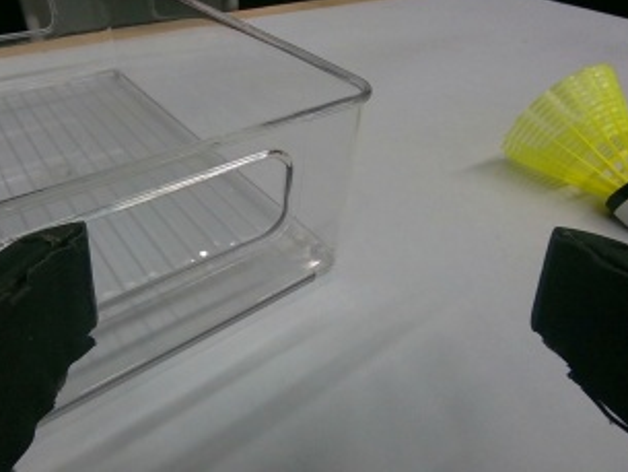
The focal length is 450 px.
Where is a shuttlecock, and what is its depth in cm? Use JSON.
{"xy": [573, 139], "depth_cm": 22.4}
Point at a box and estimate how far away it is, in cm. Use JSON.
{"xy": [128, 116], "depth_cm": 28.4}
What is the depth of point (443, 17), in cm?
49.3
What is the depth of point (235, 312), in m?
0.171
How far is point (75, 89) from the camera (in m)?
0.310
